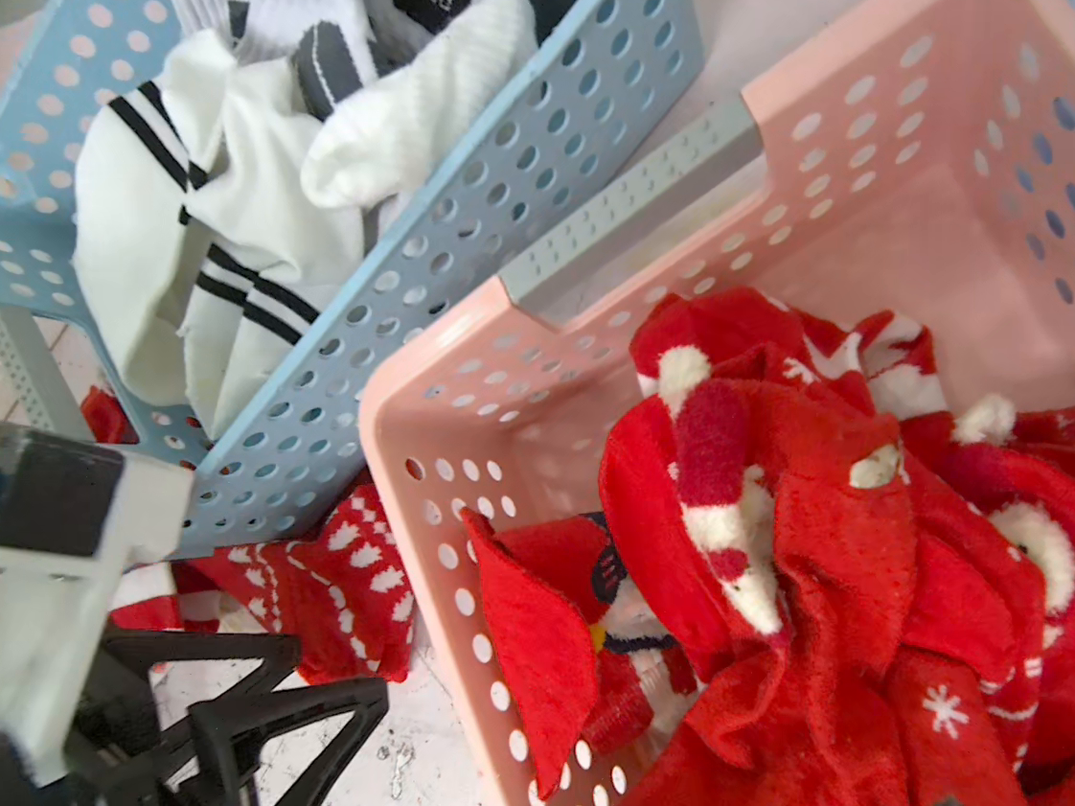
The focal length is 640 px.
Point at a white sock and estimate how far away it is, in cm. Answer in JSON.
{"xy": [399, 124], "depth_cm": 19.4}
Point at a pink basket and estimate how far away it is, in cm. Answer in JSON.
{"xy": [980, 192], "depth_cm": 20.7}
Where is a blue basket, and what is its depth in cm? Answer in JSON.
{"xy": [571, 116], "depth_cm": 21.2}
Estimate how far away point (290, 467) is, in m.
0.26
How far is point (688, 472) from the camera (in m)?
0.17
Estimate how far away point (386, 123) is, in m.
0.20
